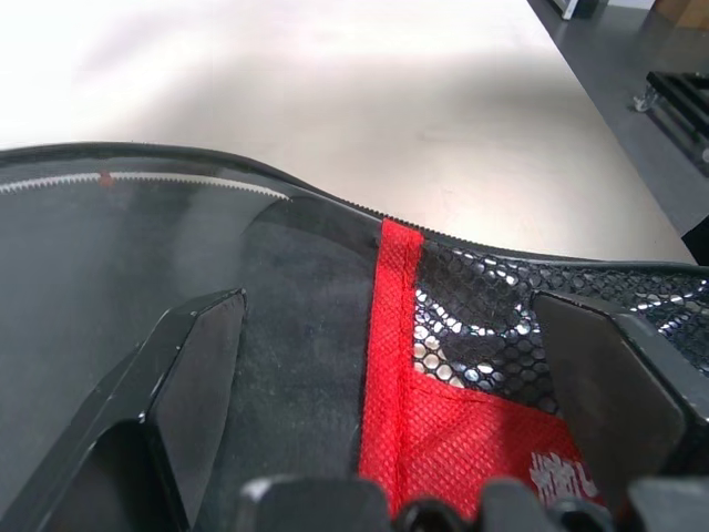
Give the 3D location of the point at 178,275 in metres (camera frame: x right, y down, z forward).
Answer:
(-0.046, 0.002, 0.113)

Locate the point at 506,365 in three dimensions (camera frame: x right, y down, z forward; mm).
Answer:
(36, 23, 103)

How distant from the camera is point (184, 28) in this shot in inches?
9.97

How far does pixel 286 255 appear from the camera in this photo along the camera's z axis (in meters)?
0.124

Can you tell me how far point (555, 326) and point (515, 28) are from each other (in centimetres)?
29.6

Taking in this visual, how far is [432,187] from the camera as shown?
177 millimetres

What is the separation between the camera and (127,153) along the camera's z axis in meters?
0.143

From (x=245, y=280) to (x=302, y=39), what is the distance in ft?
0.657

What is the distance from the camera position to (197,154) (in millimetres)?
142

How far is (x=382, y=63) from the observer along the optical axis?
0.807 ft

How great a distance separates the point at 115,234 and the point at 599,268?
0.136 metres

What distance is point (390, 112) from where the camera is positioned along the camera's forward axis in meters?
0.212

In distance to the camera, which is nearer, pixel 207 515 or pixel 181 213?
pixel 207 515

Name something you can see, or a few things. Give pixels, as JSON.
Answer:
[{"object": "red mesh", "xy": [389, 378]}]

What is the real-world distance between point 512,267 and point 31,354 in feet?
0.384

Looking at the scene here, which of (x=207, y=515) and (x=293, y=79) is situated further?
(x=293, y=79)

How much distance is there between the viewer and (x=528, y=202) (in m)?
0.177

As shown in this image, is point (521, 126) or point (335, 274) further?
point (521, 126)
